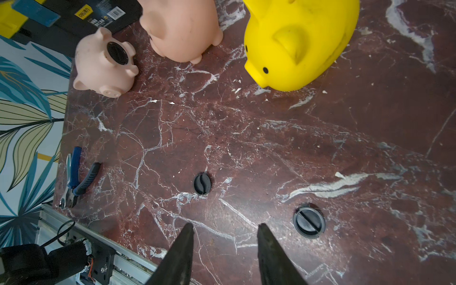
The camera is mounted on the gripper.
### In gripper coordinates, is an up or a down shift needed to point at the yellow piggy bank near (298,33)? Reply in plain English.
In the gripper's frame, pointing straight at the yellow piggy bank near (298,33) requires the gripper to move up.

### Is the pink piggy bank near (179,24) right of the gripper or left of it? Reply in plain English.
To line up with the pink piggy bank near (179,24), the gripper must shift left.

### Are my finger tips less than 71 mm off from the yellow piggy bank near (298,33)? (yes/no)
No

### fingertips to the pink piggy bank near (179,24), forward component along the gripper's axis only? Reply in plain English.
Depth-wise, along the approach, the pink piggy bank near (179,24) lies in front of the fingers by 7.9 in.

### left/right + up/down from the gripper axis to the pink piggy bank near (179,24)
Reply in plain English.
Aligning the claw with the pink piggy bank near (179,24) in the gripper's own frame takes 2.5 in left and 4.8 in up.

